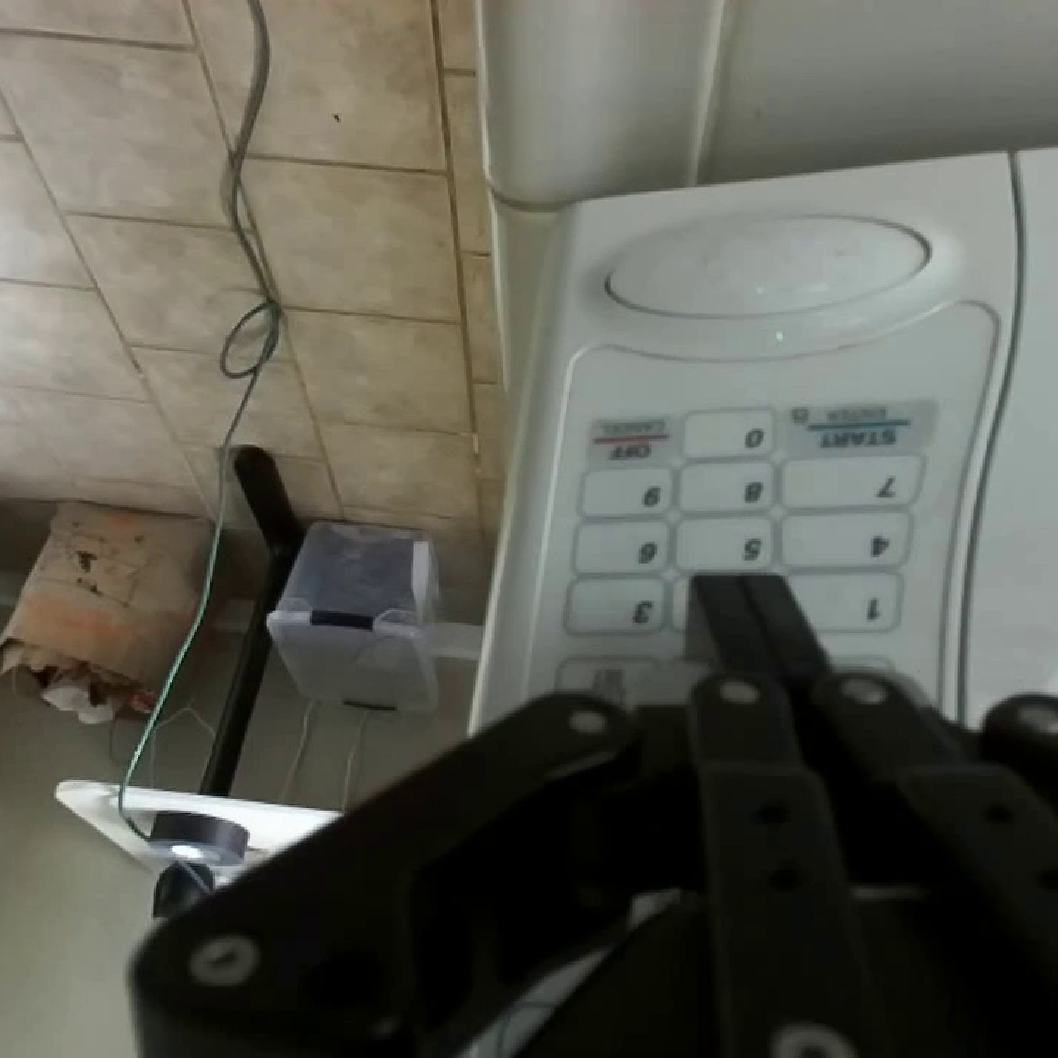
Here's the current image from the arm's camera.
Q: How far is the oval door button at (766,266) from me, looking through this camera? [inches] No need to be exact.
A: It's roughly 9 inches from the lens.
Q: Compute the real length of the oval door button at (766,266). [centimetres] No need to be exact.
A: It's 6 centimetres long.
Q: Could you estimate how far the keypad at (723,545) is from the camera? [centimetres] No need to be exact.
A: Close to 19 centimetres.
